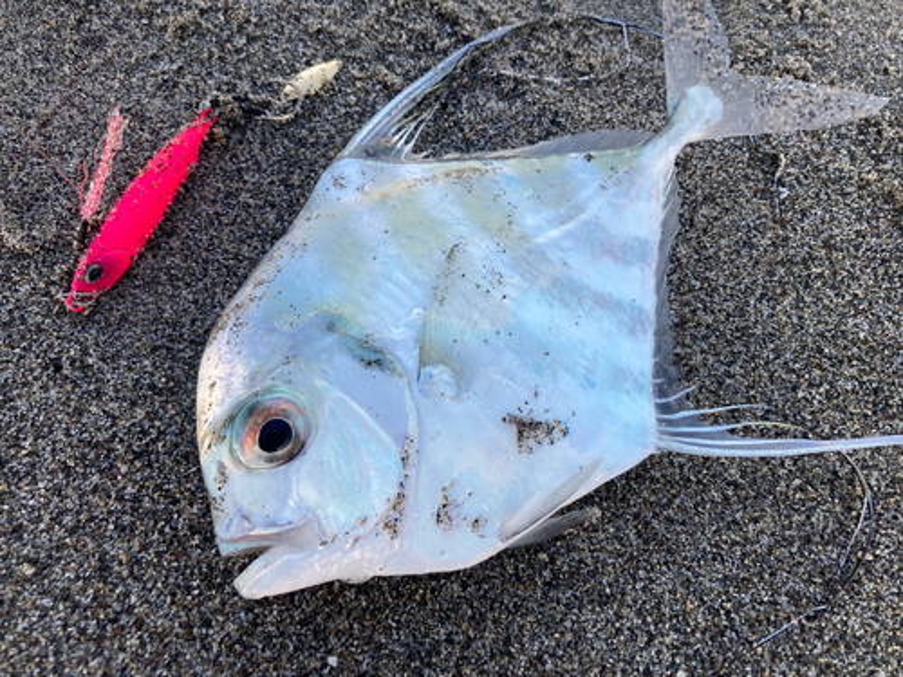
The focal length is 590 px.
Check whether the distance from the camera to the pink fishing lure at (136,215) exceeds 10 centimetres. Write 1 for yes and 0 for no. 1
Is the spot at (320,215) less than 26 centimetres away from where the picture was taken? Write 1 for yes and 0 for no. 1
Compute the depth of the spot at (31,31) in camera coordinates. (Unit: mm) 191 millimetres
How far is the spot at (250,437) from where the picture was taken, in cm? 11.1 centimetres
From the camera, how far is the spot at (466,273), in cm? 13.5 centimetres
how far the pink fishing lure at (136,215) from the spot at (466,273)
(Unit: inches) 3.9 inches
